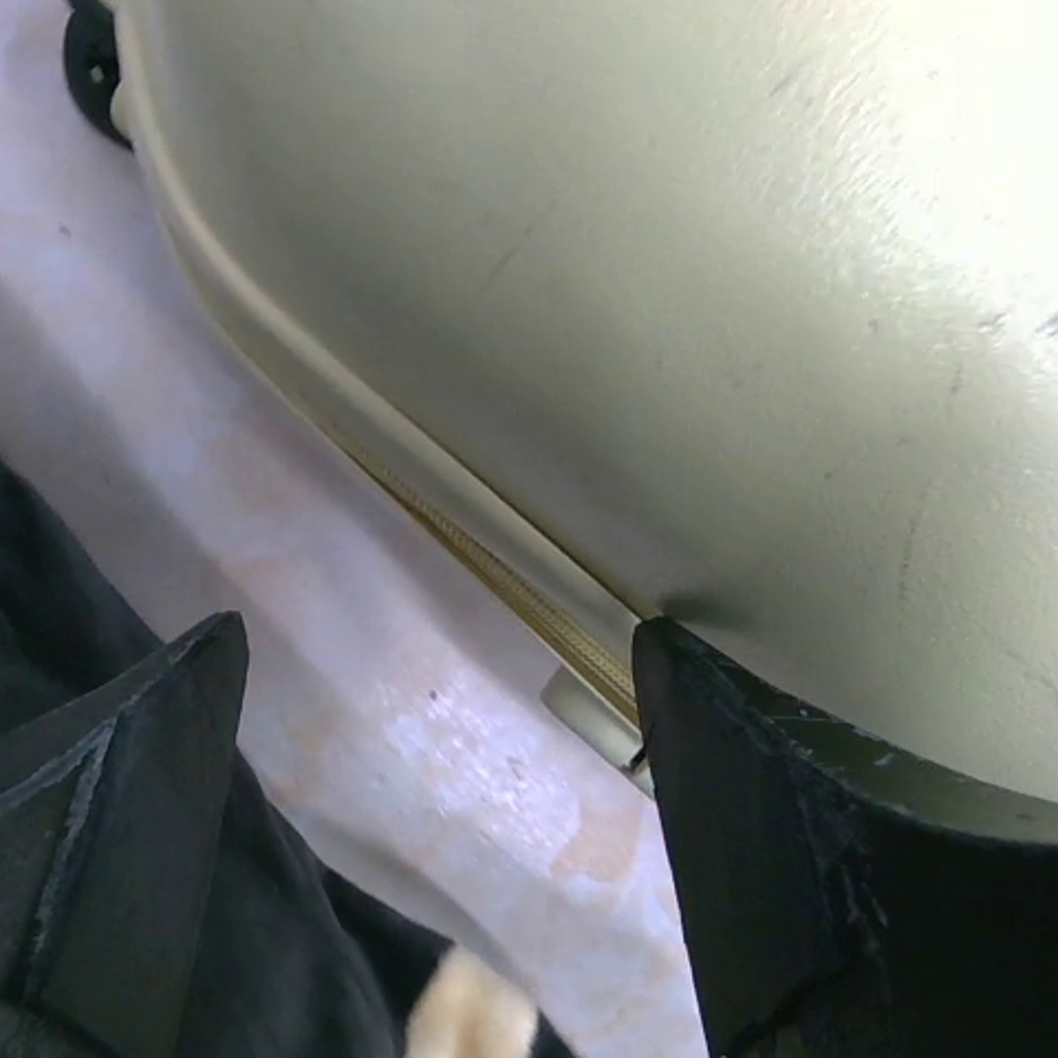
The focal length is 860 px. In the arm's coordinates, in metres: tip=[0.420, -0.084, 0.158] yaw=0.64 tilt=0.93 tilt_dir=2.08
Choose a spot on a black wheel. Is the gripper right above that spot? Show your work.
Black wheel: at (93, 56)
Going straight down, the gripper lands at: (378, 610)
Offset right in the image: about -0.089 m
Offset up in the image: about 0.168 m
Image right, in the arm's axes = (cos(yaw), sin(yaw)) = (cos(0.64), sin(0.64)) = (0.802, 0.597)
Image up, in the arm's axes = (-sin(yaw), cos(yaw)) = (-0.597, 0.802)
Move = offset right * image right + offset up * image up = -0.089 * (0.802, 0.597) + 0.168 * (-0.597, 0.802) = (-0.172, 0.082) m
New position = tip + move = (0.420, -0.084) + (-0.172, 0.082) = (0.248, -0.002) m
Length of the move = sqrt((-0.172)^2 + 0.082^2) = 0.191 m
Lined up (within 0.02 m)? 0.191 >= 0.02, so no
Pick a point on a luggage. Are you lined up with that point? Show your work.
Luggage: at (715, 287)
Going straight down, the gripper lands at: (378, 610)
Offset right in the image: about 0.027 m
Offset up in the image: about 0.047 m
Image right, in the arm's axes = (cos(yaw), sin(yaw)) = (cos(0.64), sin(0.64)) = (0.802, 0.597)
Image up, in the arm's axes = (-sin(yaw), cos(yaw)) = (-0.597, 0.802)
Move = offset right * image right + offset up * image up = 0.027 * (0.802, 0.597) + 0.047 * (-0.597, 0.802) = (-0.006, 0.054) m
New position = tip + move = (0.420, -0.084) + (-0.006, 0.054) = (0.414, -0.030) m
Length of the move = sqrt((-0.006)^2 + 0.054^2) = 0.054 m
Lined up (within 0.02 m)? 0.054 >= 0.02, so no
